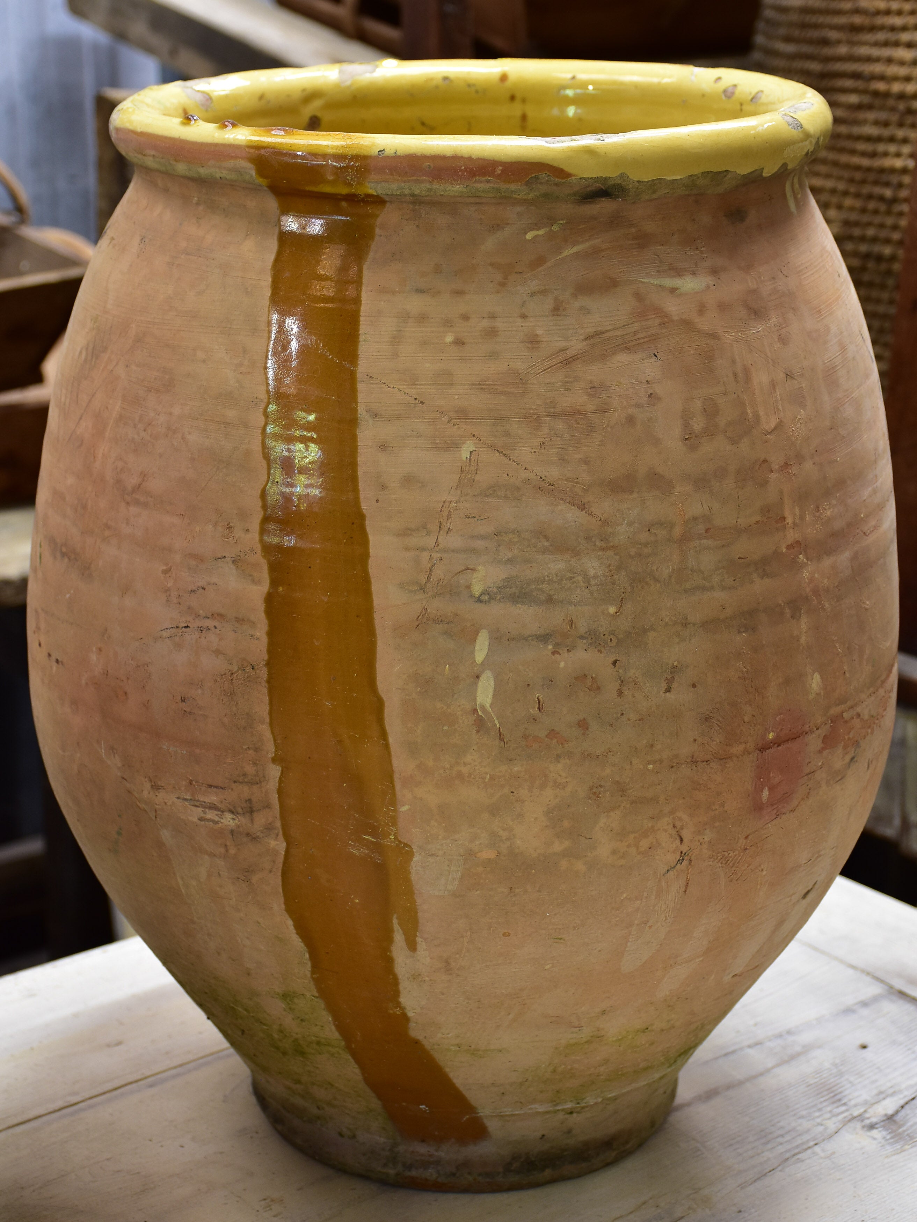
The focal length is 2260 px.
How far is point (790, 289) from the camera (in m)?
1.085
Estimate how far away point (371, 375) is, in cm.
102.3
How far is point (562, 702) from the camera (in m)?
1.032
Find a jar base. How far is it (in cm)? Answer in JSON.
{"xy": [483, 1155], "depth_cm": 119.7}
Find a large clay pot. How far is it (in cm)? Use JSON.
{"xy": [466, 582], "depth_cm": 101.8}
